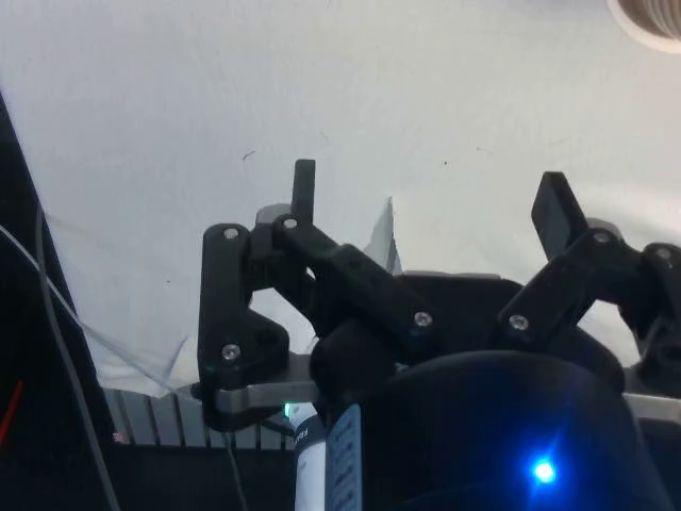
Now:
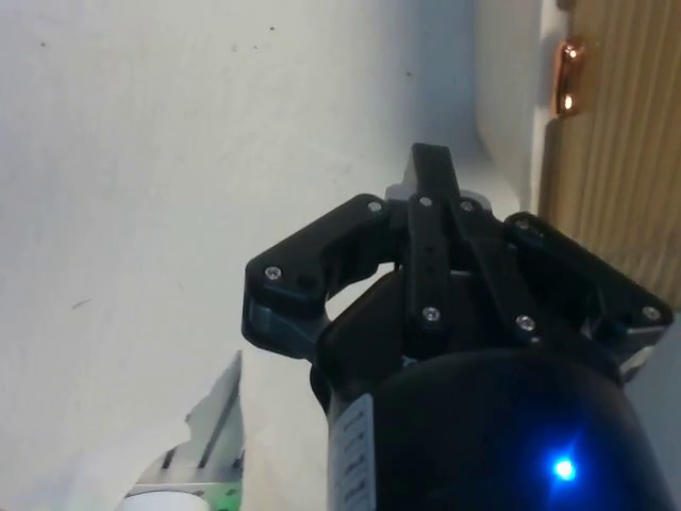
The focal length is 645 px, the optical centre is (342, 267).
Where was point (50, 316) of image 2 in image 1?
[226, 168]
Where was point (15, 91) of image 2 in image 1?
out of view
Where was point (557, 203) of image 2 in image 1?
out of view
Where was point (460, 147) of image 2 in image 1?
out of view
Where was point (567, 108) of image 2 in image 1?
out of view
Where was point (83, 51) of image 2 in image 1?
out of view
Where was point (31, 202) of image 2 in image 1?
[190, 63]
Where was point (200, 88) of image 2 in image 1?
out of view
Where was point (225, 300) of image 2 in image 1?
[365, 146]
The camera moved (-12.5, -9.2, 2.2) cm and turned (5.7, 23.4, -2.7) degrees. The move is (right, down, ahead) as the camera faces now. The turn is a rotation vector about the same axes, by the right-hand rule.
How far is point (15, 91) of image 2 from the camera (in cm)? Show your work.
Match in image 1: out of view, so can't triangulate
Depth by eye ≈ 41.7 cm
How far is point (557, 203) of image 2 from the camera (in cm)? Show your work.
Match in image 1: out of view, so can't triangulate
Depth by eye ≈ 39.3 cm
